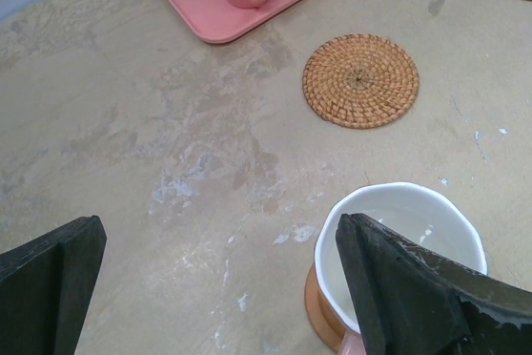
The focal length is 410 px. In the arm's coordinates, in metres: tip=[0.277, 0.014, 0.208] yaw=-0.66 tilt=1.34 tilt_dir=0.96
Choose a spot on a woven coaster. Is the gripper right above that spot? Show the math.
Woven coaster: pixel (359, 80)
Going straight down, the gripper lands at: (279, 308)
Error right in the image ≈ 0.084 m
Error up in the image ≈ 0.201 m
Image right, in the arm's axes = (cos(yaw), sin(yaw)) = (cos(-0.66), sin(-0.66)) = (0.790, -0.613)
Image up, in the arm's axes = (-sin(yaw), cos(yaw)) = (0.613, 0.790)
Move = error right · image right + error up · image up = 0.084 · (0.790, -0.613) + 0.201 · (0.613, 0.790) = (0.190, 0.107) m
New position = tip + move = (0.277, 0.014) + (0.190, 0.107) = (0.467, 0.121) m
Length of the move = √(0.190² + 0.107²) = 0.218 m
Lined up (within 0.02 m)? 0.218 ≥ 0.02, so no
